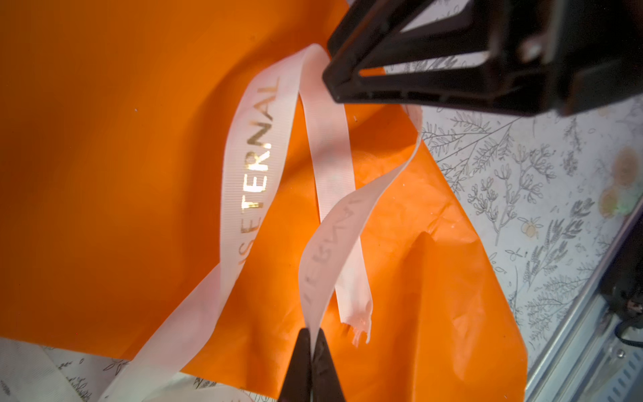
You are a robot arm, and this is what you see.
Measure the straight-line distance from the surface at column 315, row 364 to the surface at column 89, row 52. (in cm) 15.1 cm
Measure the straight-line distance from the surface at column 496, row 332 to the surface at column 187, row 120. (in cm) 23.6 cm
Measure the straight-line distance from the surface at column 557, row 106 to the surface at column 348, row 332. (in cm) 13.5 cm
What depth does the camera see the surface at column 496, row 332 at? (in cm) 16.0 cm
Please report the distance between the lens and the surface at column 348, row 332. (in cm) 13.9 cm
I need to know which is nearer the camera, the surface at column 308, row 199 or the surface at column 557, row 106. the surface at column 557, row 106
How far is the surface at column 89, row 52 from me, looking through this camera? (in cm) 9.9 cm
Is the surface at column 187, row 120 or is the surface at column 315, row 364 the farther one from the camera? the surface at column 187, row 120
